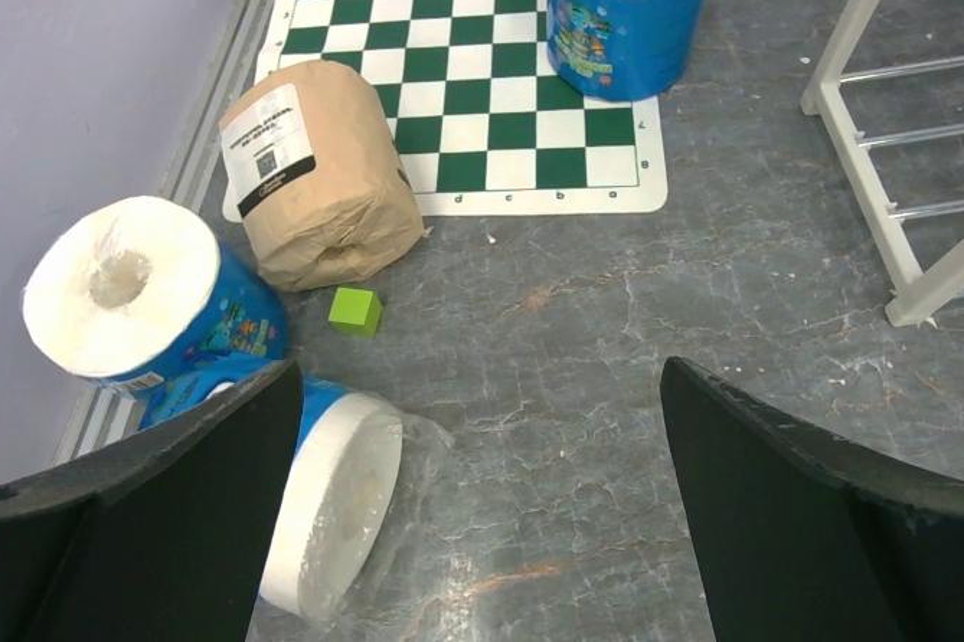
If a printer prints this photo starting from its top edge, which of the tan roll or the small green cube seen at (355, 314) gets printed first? the tan roll
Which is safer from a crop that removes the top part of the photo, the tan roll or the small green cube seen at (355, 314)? the small green cube
